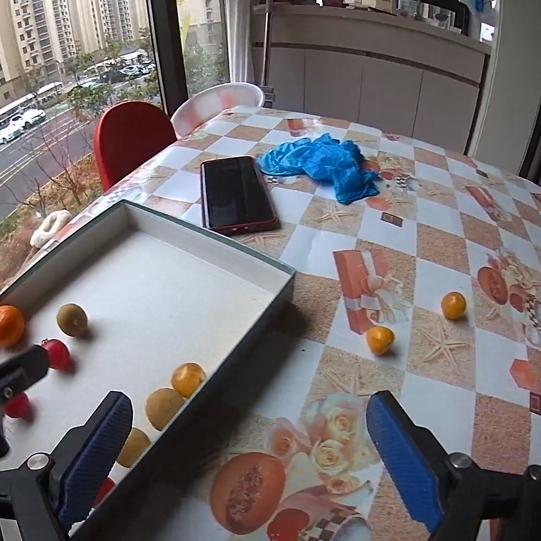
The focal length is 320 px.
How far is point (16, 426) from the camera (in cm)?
18.1
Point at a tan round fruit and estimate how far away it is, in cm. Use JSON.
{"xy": [163, 404], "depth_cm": 17.5}
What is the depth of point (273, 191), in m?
0.359
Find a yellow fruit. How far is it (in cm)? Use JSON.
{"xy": [455, 304], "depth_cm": 22.2}
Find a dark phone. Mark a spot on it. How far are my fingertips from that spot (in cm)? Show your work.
Where the fingertips would meet: pixel (251, 396), depth ≈ 12.9 cm
Dark phone: pixel (237, 204), depth ≈ 32.7 cm
Forward = object depth - fingertip depth = 32.7 - 12.9 = 19.8 cm
Right of the fingertips ≈ -1.3 cm
Down from the fingertips ≈ -14.9 cm
Distance = sqrt(forward^2 + right^2 + down^2) = sqrt(19.8^2 + (-1.3)^2 + (-14.9)^2) = 24.8 cm
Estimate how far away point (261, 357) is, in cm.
22.2
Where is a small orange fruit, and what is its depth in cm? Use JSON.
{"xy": [5, 323], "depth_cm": 21.1}
